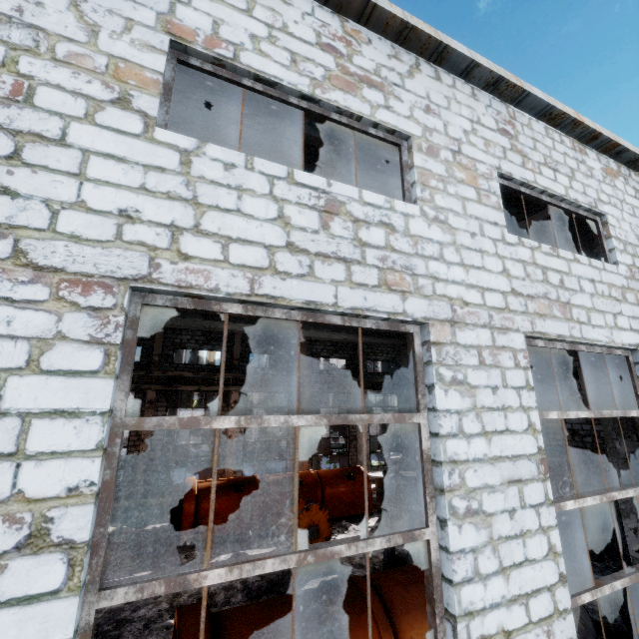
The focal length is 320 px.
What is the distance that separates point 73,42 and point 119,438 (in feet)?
10.8

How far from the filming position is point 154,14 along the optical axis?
10.1 feet

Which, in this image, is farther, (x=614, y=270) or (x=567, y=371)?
(x=567, y=371)

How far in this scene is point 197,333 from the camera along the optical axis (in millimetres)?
19984

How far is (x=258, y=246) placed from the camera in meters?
2.93

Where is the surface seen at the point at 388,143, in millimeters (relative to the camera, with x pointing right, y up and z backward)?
(915, 2323, -4211)

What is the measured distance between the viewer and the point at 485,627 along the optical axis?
294 centimetres

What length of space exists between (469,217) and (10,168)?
15.4ft

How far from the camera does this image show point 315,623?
214 inches

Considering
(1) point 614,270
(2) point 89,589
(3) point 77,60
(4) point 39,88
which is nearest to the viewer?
(2) point 89,589

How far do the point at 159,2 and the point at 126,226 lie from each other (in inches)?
96.5

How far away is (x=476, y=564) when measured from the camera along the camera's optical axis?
3062mm

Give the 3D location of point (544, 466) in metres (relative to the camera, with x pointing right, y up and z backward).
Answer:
(2.64, -1.73, -3.74)

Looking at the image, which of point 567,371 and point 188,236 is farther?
point 567,371

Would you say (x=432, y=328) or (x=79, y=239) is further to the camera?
(x=432, y=328)

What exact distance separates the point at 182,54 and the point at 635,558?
9950 mm

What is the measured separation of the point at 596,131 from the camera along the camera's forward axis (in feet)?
19.7

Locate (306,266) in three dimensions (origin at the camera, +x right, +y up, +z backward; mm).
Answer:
(-130, 516, -3088)

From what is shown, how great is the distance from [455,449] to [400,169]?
3438 mm

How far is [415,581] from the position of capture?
654cm

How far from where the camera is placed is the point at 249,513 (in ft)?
48.2

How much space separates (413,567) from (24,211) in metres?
8.88

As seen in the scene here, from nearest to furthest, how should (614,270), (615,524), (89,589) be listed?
1. (89,589)
2. (614,270)
3. (615,524)
